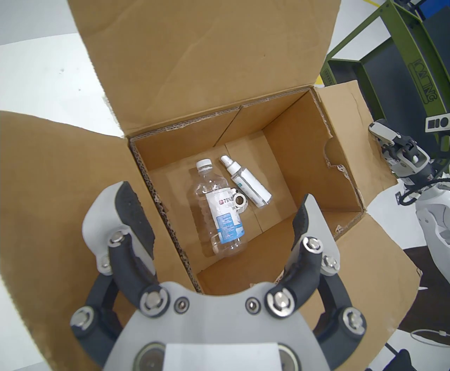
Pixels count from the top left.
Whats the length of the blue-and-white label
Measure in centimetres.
9.0
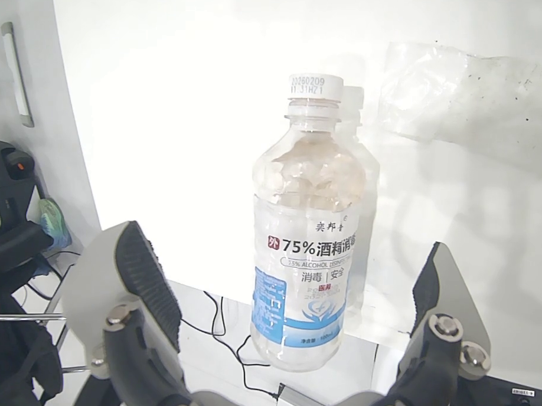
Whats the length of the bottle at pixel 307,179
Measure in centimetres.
17.6
